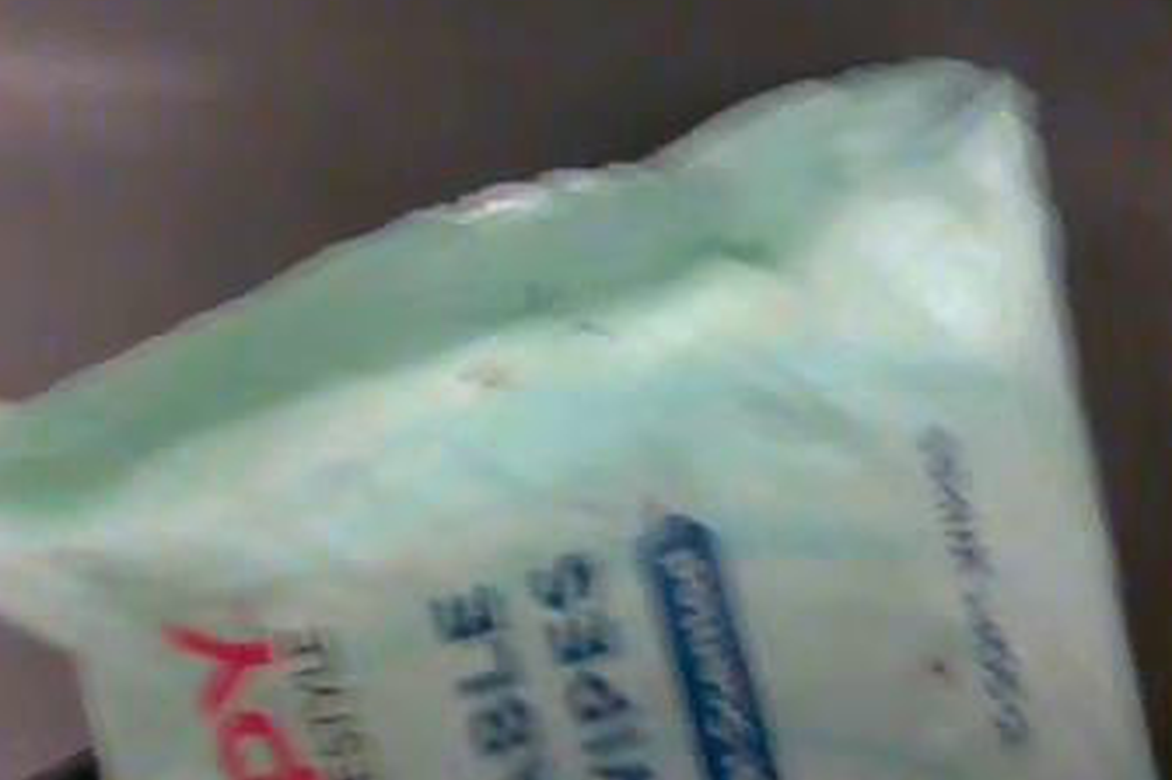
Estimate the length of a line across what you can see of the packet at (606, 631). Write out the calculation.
Real size: about 6.9 cm
Endpoints: (96, 730), (1102, 535)
Size in the image = sqrt((1102 - 96)^2 + (730 - 535)^2) = 1025 px
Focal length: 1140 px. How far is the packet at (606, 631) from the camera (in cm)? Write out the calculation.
Distance from the camera = focal length * real size / size in the image = 1140 * 6.9 / 1025 = 7.7 cm
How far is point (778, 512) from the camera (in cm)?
7.5
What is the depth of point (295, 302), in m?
0.073
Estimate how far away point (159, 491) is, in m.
0.071
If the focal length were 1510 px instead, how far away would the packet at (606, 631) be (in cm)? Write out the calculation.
Distance from the camera = focal length * real size / size in the image = 1510 * 6.9 / 1025 = 10.2 cm
